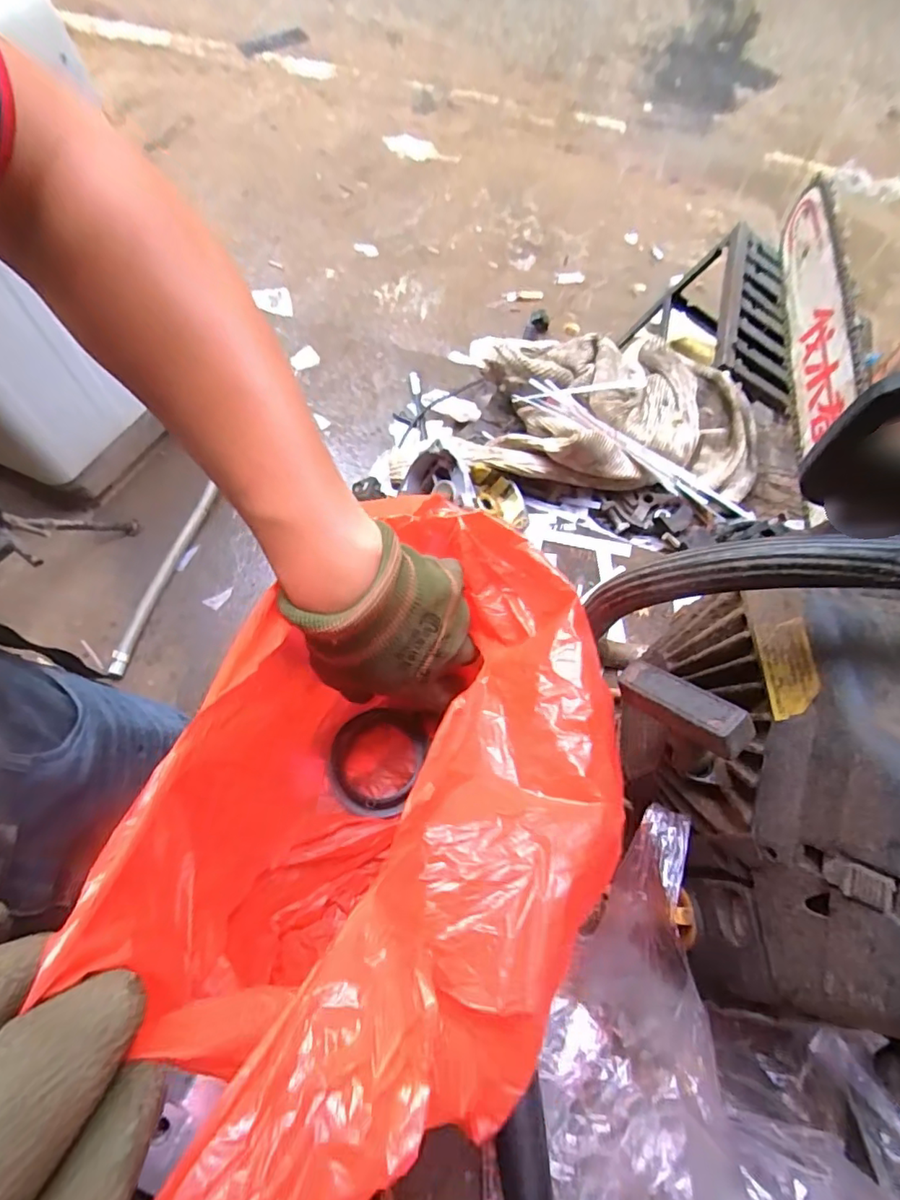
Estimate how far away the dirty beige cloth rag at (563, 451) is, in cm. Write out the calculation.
Edge pixels: (465, 361), (738, 388)
Physical span ≈ 26.9 cm
Apparent span = √((738 − 465)² + (388 − 361)²) = 274 px
Focal length ≈ 550 px
Depth = focal length × physical span / apparent span = 550 × 26.9 / 274 = 54.0 cm
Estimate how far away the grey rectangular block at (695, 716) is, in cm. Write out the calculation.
Edge pixels: (619, 677), (751, 741)
Physical span ≈ 7.4 cm
Apparent span = √((751 − 619)² + (741 − 677)²) = 147 px
Depth = focal length × physical span / apparent span = 550 × 7.4 / 147 = 27.7 cm
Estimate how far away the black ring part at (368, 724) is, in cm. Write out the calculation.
Edge pixels: (378, 707), (378, 815)
Physical span ≈ 8.1 cm
Apparent span = 815 − 707 = 108 px
Depth = focal length × physical span / apparent span = 550 × 8.1 / 108 = 41.2 cm
